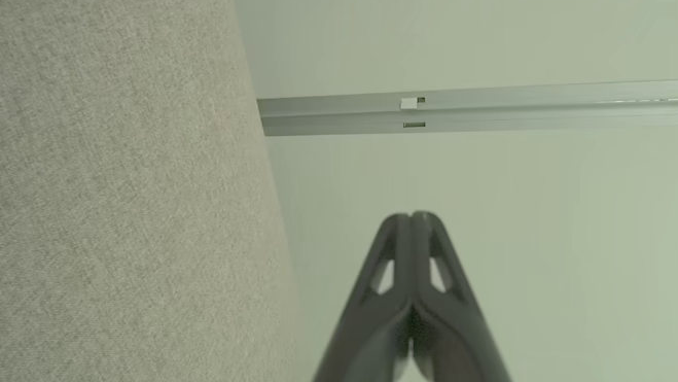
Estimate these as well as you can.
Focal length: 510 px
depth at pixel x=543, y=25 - 0.653 metres.
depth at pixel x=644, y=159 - 0.715 metres.
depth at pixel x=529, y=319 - 0.899 metres.
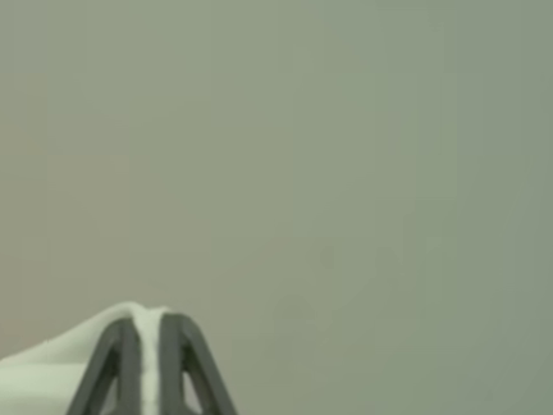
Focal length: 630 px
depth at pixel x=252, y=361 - 0.454 metres.
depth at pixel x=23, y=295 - 0.425 metres.
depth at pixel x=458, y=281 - 0.484 metres.
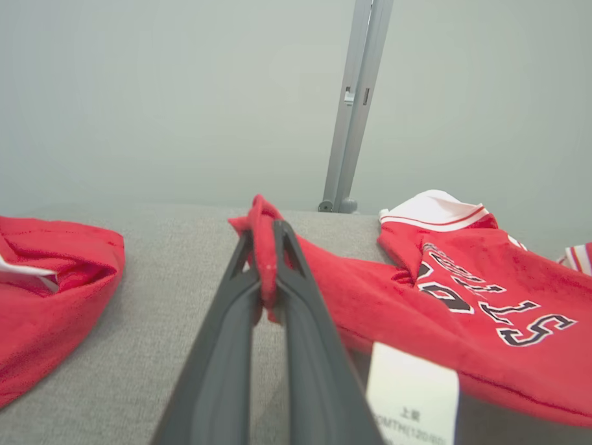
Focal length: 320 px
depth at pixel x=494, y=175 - 0.803 metres.
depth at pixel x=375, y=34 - 0.619 metres.
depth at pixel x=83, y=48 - 0.550 metres.
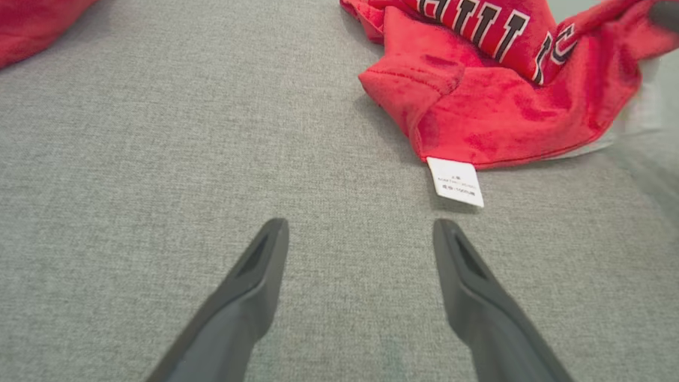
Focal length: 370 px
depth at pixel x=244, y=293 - 0.076 metres.
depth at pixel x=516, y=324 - 0.067 metres.
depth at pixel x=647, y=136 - 0.250 metres.
